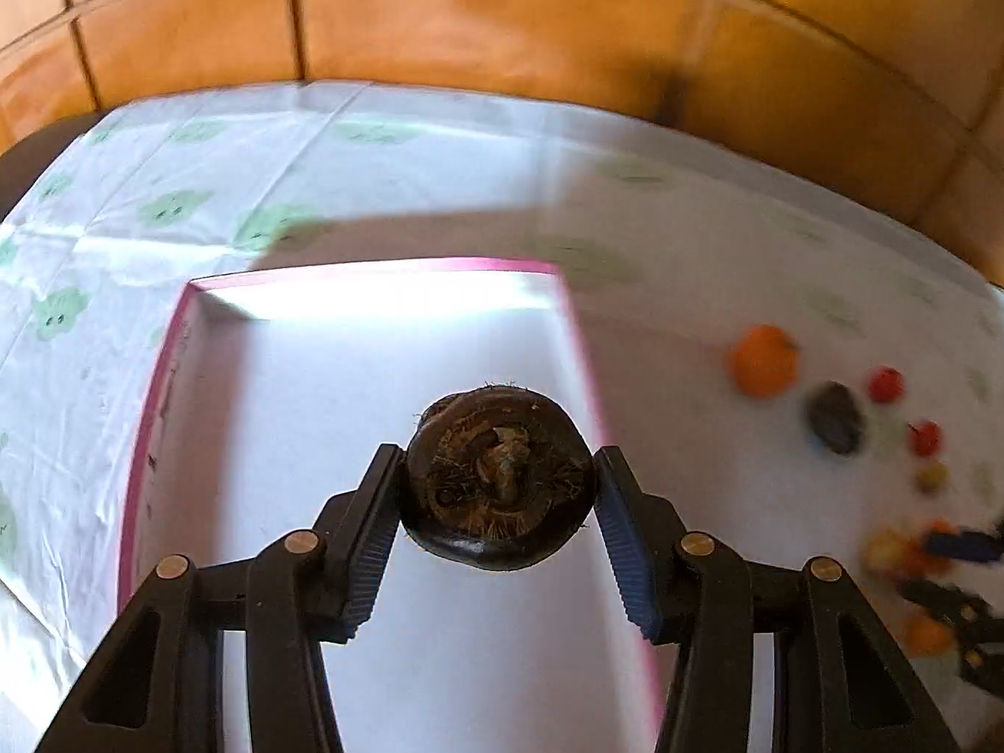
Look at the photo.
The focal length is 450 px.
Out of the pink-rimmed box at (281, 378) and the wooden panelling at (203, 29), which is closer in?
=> pink-rimmed box
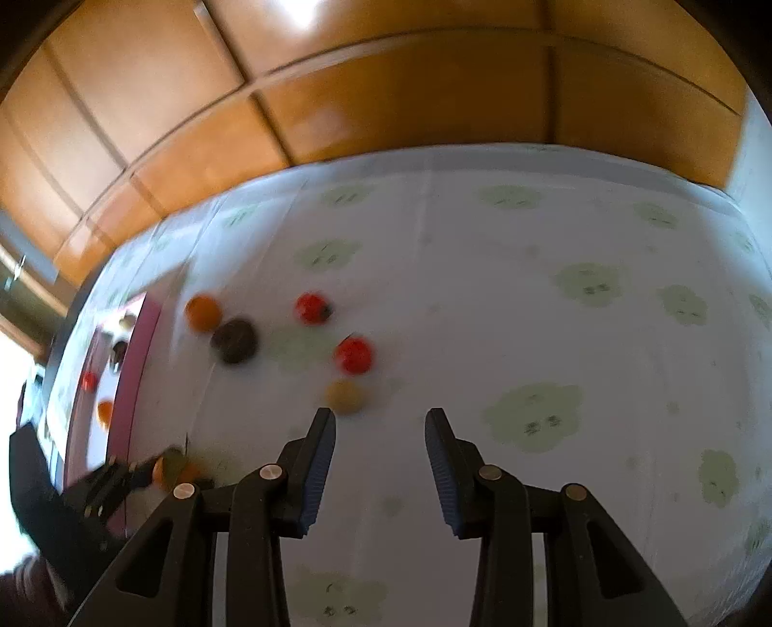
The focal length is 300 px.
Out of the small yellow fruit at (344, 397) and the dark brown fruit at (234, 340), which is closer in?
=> small yellow fruit
